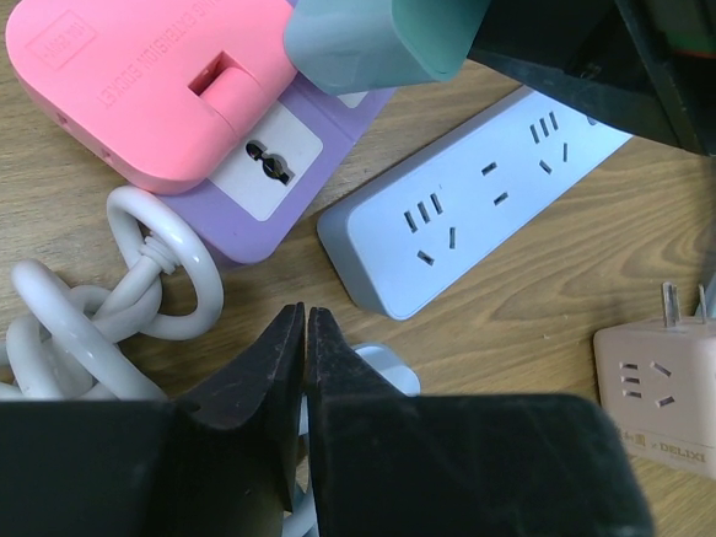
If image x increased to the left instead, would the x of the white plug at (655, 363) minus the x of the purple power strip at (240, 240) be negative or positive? Negative
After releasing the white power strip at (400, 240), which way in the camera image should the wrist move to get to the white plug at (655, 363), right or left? Right
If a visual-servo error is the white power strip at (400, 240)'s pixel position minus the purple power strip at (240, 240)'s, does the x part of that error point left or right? Right
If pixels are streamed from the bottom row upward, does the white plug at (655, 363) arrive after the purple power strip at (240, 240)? No
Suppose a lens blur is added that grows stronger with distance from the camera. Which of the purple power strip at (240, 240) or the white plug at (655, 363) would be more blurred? The white plug
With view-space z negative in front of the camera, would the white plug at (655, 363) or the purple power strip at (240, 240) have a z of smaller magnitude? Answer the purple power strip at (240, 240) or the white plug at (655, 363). The purple power strip
